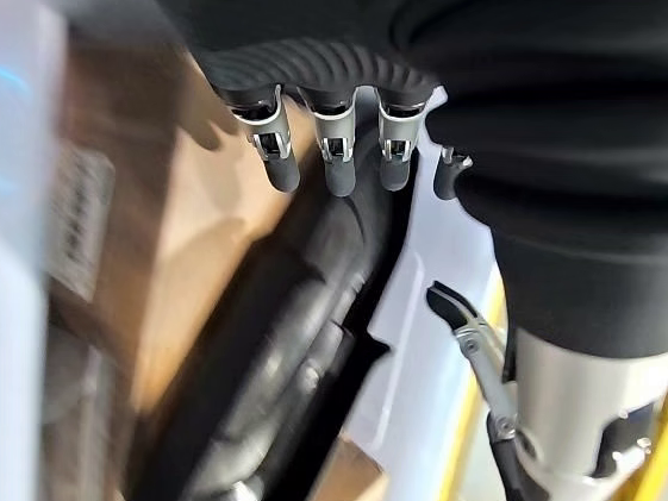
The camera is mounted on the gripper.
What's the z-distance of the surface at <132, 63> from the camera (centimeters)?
18.7 cm

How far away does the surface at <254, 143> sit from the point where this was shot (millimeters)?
142 mm

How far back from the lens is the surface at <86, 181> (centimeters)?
21.3 cm

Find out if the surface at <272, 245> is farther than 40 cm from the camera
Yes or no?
No

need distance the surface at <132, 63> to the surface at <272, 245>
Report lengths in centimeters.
10.8 cm

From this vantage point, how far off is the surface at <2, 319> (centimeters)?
21.5 cm

